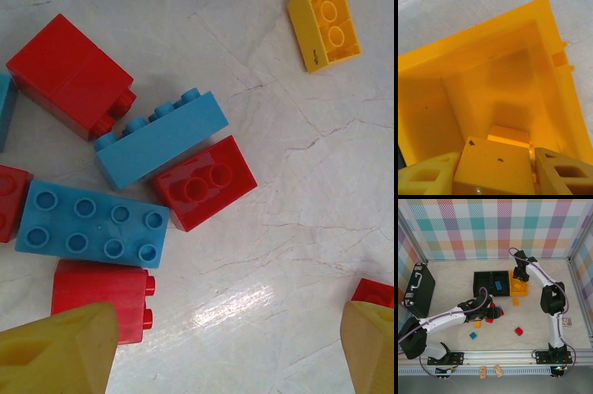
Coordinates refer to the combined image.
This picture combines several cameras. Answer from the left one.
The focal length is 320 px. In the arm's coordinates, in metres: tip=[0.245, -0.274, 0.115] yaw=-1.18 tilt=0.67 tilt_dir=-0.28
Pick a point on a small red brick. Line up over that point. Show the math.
Small red brick: pixel (386, 297)
Going straight down, the gripper lands at: (151, 269)
Gap right in the picture ≈ 0.153 m
Gap up in the picture ≈ -0.027 m
Picture right, in the arm's axes = (cos(yaw), sin(yaw)) = (cos(-1.18), sin(-1.18)) = (0.381, -0.925)
Picture up, in the arm's axes = (-sin(yaw), cos(yaw)) = (0.925, 0.381)
Move = gap right * picture right + gap up * picture up = 0.153 * (0.381, -0.925) + (-0.027) * (0.925, 0.381) = (0.033, -0.152) m
New position = tip + move = (0.245, -0.274) + (0.033, -0.152) = (0.278, -0.426) m
Distance to move = sqrt(0.033^2 + (-0.152)^2) = 0.156 m
Lined up before moving (within 0.02 m)? 0.156 >= 0.02, so no
